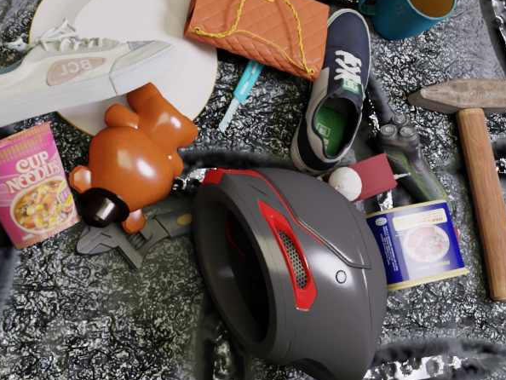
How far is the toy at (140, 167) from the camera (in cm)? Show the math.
Opposite edges: (163, 97), (88, 225)
Physical size across the line of sight ~ 16.2 cm
Size in pixels = sqrt((163 - 88)**2 + (225 - 97)**2) = 148 px
Focal length ~ 780 px
Depth = focal length * physical size / size in pixels = 780 * 16.2 / 148 = 85.4 cm
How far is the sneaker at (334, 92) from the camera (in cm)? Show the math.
Opposite edges: (359, 13), (311, 174)
Physical size across the line of sight ~ 21.3 cm
Size in pixels = sqrt((359 - 311)**2 + (174 - 13)**2) = 168 px
Depth = focal length * physical size / size in pixels = 780 * 21.3 / 168 = 98.9 cm
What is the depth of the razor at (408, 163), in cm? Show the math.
Opposite edges: (392, 117), (444, 201)
Physical size across the line of sight ~ 12.7 cm
Size in pixels = sqrt((444 - 392)**2 + (201 - 117)**2) = 99 px
Depth = focal length * physical size / size in pixels = 780 * 12.7 / 99 = 100.1 cm
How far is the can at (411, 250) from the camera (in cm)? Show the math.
Opposite edges: (405, 205), (429, 283)
Physical size across the line of sight ~ 9.9 cm
Size in pixels = sqrt((429 - 405)**2 + (283 - 205)**2) = 82 px
Depth = focal length * physical size / size in pixels = 780 * 9.9 / 82 = 94.2 cm
